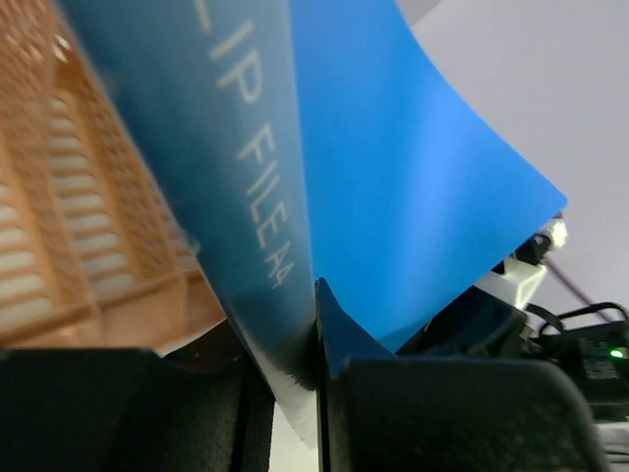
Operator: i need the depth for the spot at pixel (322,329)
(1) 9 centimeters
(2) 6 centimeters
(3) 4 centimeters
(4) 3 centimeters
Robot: (1)
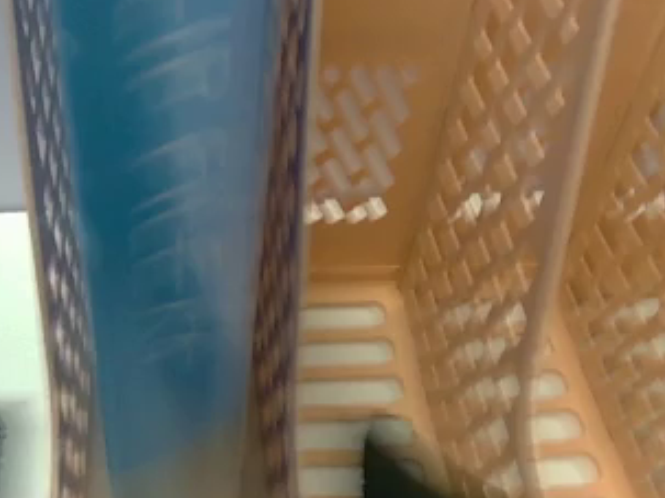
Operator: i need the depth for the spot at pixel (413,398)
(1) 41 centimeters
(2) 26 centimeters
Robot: (1)
